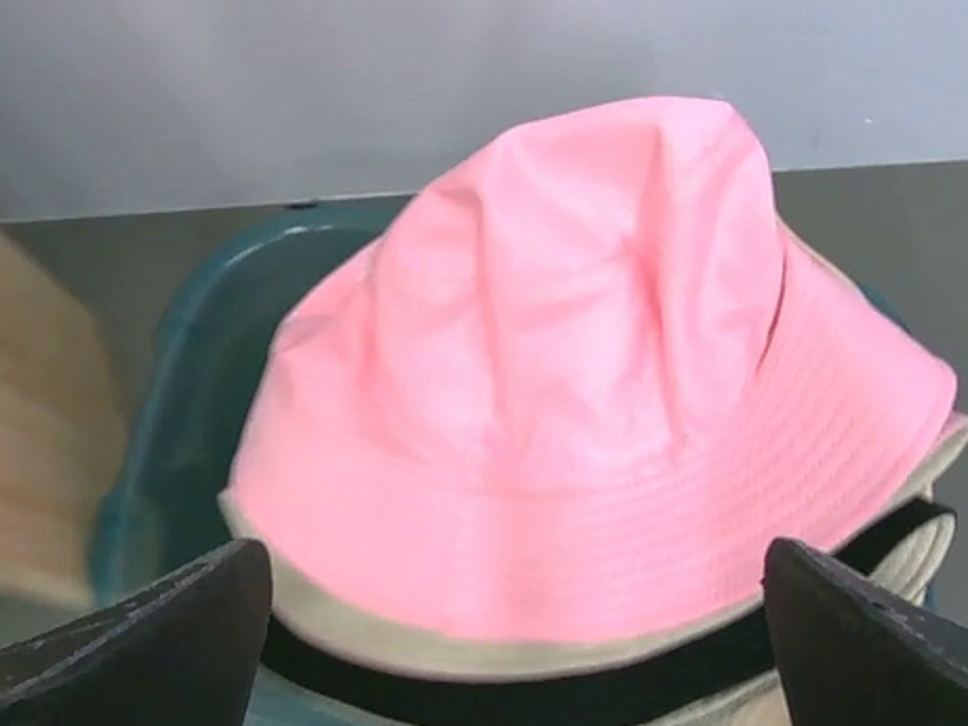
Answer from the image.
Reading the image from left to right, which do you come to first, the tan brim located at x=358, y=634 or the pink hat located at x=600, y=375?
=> The tan brim.
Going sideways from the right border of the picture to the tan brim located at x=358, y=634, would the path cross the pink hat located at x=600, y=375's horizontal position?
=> Yes.
